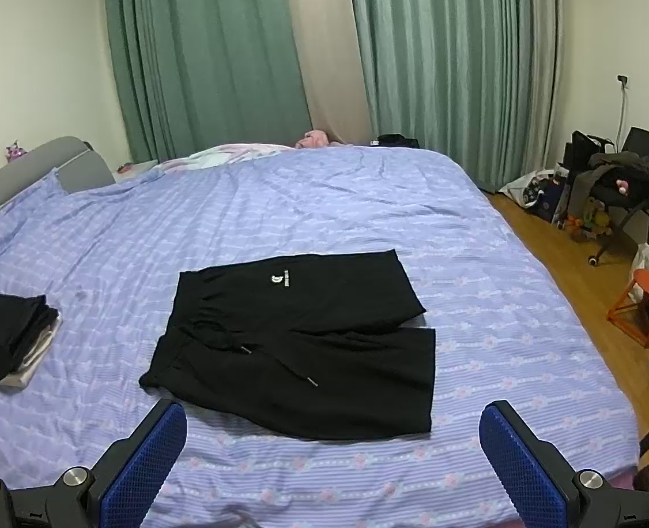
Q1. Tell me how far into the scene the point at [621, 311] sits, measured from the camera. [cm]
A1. ~133.2 cm.

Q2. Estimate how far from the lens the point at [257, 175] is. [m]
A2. ~1.470 m.

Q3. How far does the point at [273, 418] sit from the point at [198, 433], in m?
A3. ~0.128 m.

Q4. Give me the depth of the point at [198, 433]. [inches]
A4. ~19.4 in.

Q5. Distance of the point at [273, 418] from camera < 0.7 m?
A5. Yes.

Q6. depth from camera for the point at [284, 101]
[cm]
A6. ~230.0 cm.

